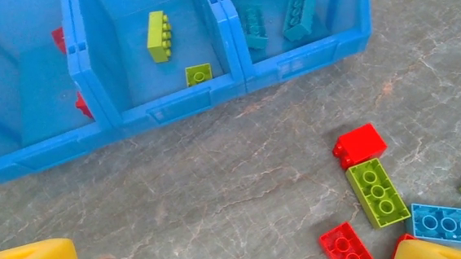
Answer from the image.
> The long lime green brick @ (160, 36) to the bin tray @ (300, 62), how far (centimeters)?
I get 18.7 cm.
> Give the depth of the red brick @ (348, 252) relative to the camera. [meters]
The red brick @ (348, 252) sits about 0.299 m away.
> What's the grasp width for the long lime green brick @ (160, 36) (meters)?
0.033 m wide.
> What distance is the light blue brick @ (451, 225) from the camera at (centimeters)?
About 29.5 cm.
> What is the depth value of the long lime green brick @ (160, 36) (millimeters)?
Its depth is about 420 mm.
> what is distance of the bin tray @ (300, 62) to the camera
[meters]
It's about 0.362 m away.
